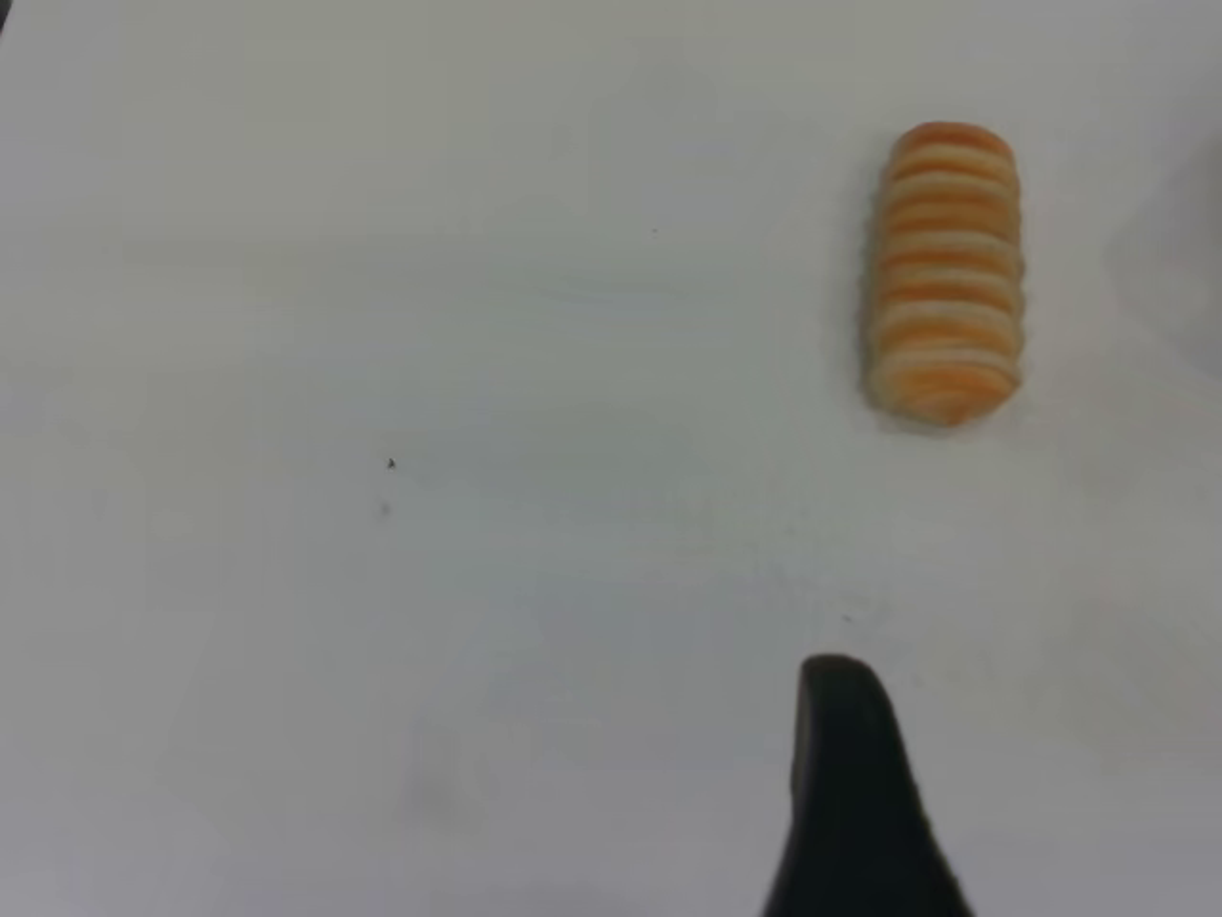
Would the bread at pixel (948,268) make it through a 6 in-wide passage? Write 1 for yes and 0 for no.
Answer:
1
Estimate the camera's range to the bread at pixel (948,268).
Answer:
19.2 in.
